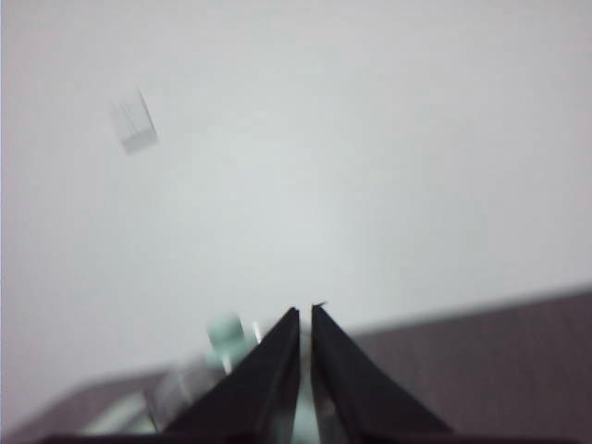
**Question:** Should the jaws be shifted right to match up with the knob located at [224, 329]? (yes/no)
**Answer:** No.

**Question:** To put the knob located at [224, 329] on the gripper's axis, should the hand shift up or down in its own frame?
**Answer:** Down.

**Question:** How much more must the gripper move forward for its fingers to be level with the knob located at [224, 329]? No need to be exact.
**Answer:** 21 cm.

